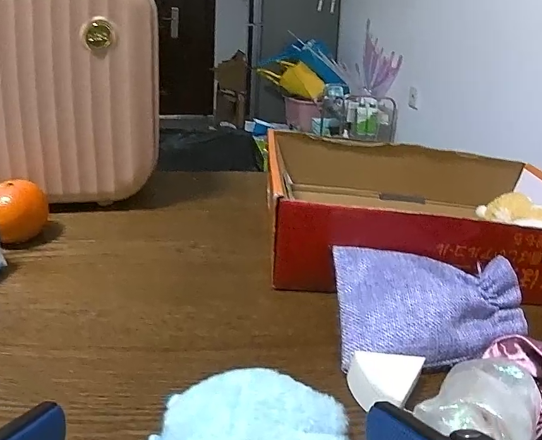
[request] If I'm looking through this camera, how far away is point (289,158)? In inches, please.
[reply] Roughly 21.0 inches from the viewpoint.
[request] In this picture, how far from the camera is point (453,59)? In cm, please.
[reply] Somewhere near 153.0 centimetres.
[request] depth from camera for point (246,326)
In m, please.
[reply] Maybe 0.300 metres.
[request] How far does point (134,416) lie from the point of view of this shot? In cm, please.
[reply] The depth is 21.8 centimetres.
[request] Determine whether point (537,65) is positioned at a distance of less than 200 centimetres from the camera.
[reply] yes
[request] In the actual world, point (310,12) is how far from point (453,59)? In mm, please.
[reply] Roughly 1555 millimetres.
